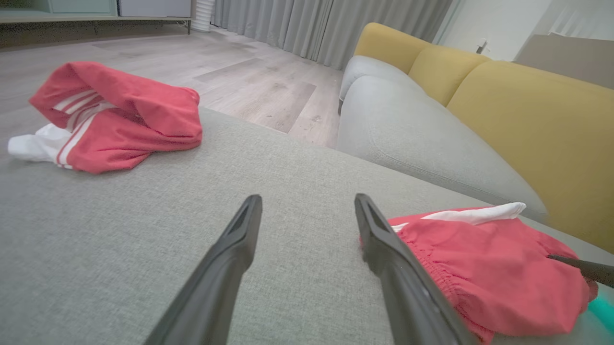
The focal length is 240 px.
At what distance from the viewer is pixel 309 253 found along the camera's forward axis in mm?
210

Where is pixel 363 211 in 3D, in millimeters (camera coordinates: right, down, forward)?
(23, 12, 95)

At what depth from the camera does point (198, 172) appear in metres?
0.258

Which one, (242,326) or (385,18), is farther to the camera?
(385,18)

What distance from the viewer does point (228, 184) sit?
25.4 cm

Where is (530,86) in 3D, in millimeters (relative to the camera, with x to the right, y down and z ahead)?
(886, -381, 887)

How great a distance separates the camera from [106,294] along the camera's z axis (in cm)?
14.7

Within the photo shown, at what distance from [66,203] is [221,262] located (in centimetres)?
21.2

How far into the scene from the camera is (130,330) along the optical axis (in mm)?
137

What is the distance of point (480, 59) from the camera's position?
1.360 m

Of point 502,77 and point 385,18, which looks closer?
point 502,77

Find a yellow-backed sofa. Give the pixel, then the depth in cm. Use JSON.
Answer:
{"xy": [528, 124], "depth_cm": 82.7}

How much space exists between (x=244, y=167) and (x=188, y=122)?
0.083 meters

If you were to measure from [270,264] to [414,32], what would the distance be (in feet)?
12.372

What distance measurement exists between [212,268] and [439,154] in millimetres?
672

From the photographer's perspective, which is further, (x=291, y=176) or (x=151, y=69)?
(x=151, y=69)

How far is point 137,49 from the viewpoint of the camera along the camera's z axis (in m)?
1.619

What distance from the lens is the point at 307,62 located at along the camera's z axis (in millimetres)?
3130
